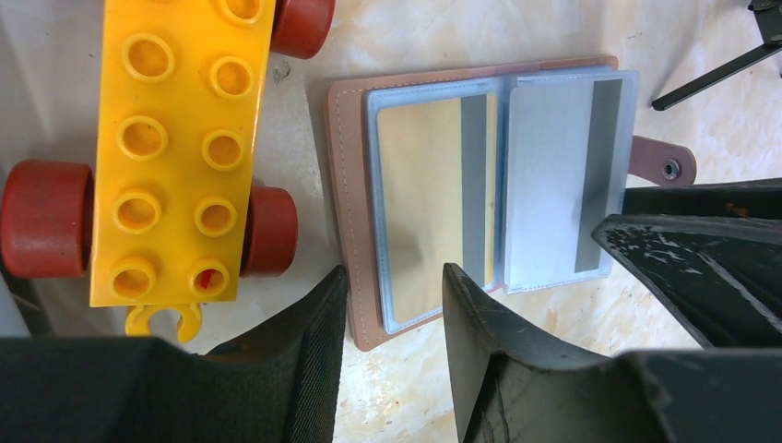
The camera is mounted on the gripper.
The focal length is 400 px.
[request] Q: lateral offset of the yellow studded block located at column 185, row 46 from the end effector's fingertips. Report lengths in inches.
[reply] 1.8 in left
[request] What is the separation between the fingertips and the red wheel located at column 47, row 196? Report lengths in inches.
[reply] approximately 4.0 in
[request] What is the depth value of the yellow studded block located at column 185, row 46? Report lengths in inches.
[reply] approximately 3.3 in
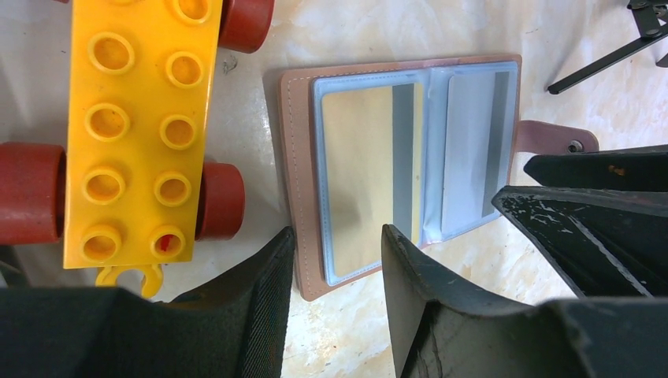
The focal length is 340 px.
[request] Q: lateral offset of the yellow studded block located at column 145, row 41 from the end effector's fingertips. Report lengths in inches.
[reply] 1.9 in left
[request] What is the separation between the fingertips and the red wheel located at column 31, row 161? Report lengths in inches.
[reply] approximately 4.1 in
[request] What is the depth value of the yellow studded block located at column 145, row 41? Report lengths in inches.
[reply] approximately 3.2 in
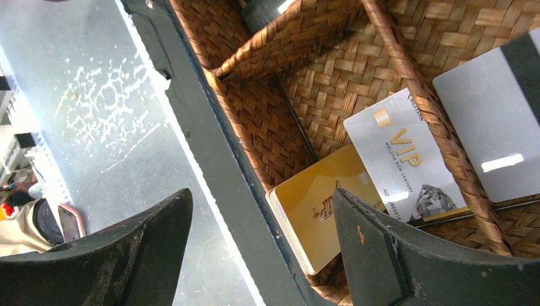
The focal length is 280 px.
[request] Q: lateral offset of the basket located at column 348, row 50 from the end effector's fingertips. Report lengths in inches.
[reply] 2.3 in right
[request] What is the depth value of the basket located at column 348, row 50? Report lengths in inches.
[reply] approximately 7.6 in
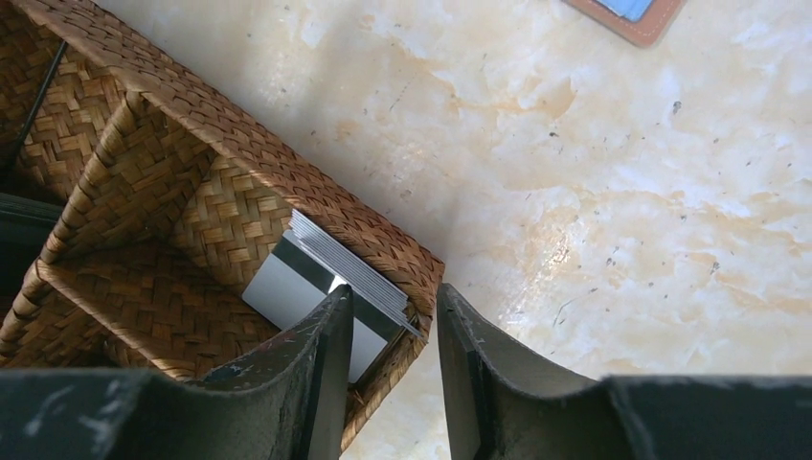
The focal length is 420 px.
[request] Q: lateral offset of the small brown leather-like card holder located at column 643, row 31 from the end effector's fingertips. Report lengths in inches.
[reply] 4.7 in right
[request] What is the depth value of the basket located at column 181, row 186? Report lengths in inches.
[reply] approximately 9.1 in
